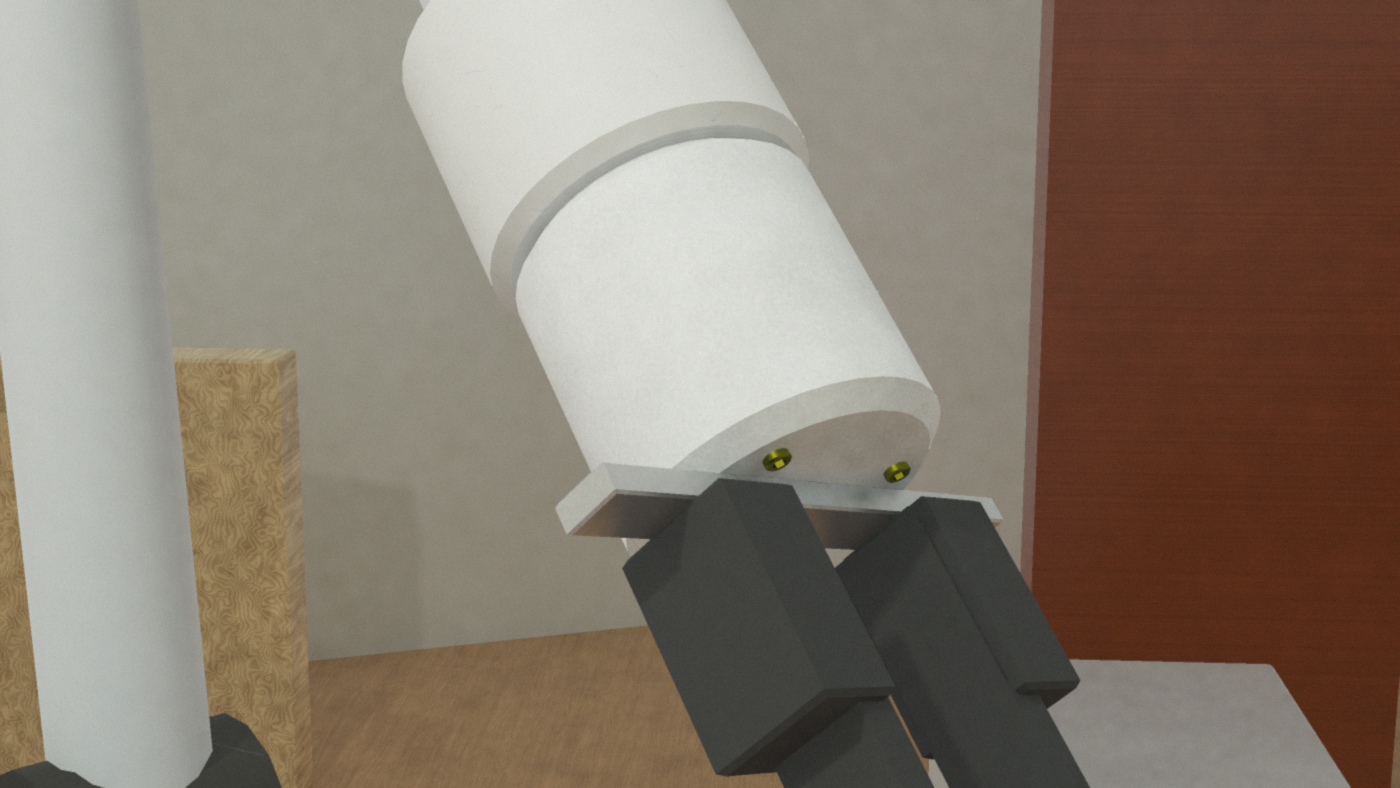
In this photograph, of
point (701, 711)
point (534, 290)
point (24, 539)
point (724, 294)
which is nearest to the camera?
point (701, 711)

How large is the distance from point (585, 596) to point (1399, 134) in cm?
150.2

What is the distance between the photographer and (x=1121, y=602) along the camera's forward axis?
99.88 inches

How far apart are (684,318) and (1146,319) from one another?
219.9 centimetres

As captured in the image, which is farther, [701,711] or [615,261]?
[615,261]

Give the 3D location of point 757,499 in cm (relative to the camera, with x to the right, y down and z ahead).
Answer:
(0.9, 1.7, 31.7)

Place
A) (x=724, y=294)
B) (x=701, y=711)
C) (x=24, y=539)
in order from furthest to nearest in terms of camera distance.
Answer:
(x=24, y=539)
(x=724, y=294)
(x=701, y=711)

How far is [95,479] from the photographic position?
521 mm

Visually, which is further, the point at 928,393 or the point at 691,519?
the point at 928,393

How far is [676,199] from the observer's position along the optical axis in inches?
13.57

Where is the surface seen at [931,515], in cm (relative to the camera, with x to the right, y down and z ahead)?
(4.1, 2.2, 35.3)

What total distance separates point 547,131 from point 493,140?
0.043 feet

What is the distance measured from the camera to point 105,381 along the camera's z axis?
51.9 centimetres

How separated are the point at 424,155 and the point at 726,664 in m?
2.794

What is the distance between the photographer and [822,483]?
0.347 meters

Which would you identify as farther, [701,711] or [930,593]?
[930,593]

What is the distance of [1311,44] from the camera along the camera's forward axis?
7.806ft

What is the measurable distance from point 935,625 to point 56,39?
0.951 ft

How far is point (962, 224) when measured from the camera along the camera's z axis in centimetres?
336.0

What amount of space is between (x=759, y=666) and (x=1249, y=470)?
2.291 m

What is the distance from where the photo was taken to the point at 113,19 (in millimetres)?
515

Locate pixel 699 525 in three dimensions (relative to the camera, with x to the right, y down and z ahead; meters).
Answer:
(0.000, 0.021, 0.315)

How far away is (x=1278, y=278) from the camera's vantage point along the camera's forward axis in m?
2.439
